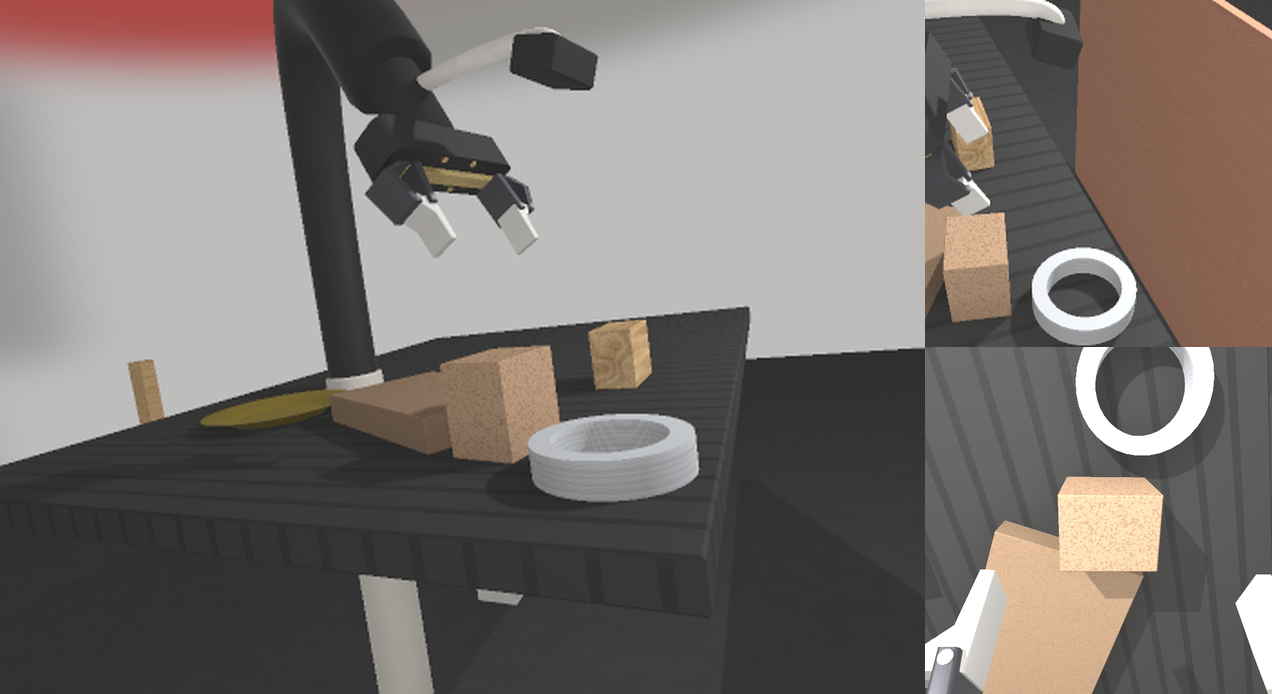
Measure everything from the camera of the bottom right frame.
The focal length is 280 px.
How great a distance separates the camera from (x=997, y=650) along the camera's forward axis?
0.281 m

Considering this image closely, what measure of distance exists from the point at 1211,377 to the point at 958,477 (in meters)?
0.228

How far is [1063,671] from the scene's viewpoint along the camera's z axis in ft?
0.955

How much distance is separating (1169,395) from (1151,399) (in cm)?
1.5

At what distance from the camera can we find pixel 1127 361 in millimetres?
233

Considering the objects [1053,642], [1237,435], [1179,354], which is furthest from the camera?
[1053,642]

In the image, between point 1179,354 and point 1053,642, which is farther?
point 1053,642

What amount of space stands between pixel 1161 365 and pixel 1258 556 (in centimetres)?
20.6

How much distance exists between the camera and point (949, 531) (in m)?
0.275

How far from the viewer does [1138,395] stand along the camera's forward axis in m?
0.241

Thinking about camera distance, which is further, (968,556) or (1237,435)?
(968,556)

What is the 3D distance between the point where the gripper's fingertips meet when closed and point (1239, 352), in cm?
22.8

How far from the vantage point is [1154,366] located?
0.770 feet

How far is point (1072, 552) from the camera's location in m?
0.202

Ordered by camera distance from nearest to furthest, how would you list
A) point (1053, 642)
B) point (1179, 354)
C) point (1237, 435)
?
1. point (1179, 354)
2. point (1237, 435)
3. point (1053, 642)

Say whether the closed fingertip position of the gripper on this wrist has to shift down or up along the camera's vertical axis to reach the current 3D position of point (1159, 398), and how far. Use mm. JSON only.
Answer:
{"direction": "up", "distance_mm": 132}

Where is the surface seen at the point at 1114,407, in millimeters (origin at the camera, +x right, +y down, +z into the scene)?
(14, -97, 244)

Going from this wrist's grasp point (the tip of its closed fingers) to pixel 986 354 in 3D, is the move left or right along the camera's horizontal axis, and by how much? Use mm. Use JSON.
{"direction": "left", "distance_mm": 101}

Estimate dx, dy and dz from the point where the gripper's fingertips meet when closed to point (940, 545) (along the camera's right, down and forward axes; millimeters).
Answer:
(-165, -3, 163)

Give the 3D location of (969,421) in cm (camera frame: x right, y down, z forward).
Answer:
(-11.1, -8.6, 24.5)

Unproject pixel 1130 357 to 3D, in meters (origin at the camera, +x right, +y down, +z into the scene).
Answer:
(0.026, -0.133, 0.232)

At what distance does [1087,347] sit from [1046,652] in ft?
0.894

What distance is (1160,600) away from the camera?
11.98 inches

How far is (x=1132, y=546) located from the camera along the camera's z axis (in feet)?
0.661

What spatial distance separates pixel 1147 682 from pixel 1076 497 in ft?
0.873

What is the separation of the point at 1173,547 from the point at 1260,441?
124 mm
